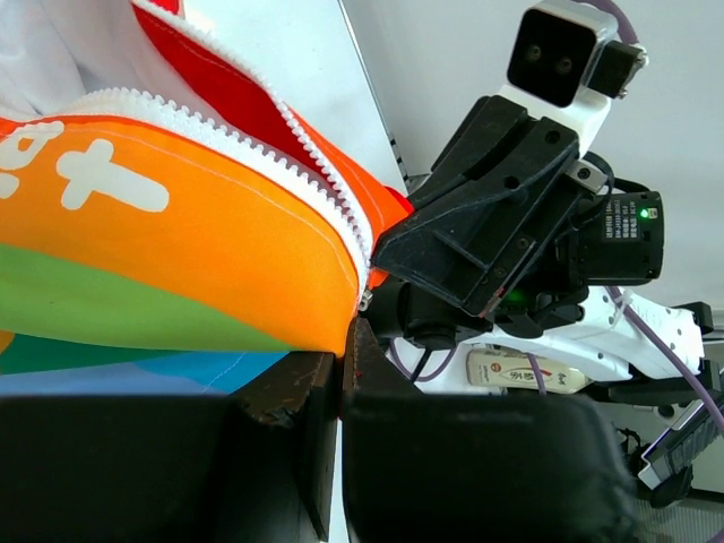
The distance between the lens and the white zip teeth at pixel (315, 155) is 133 mm.
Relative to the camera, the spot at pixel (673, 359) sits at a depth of 397 mm.
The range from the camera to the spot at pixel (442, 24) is 592 mm.
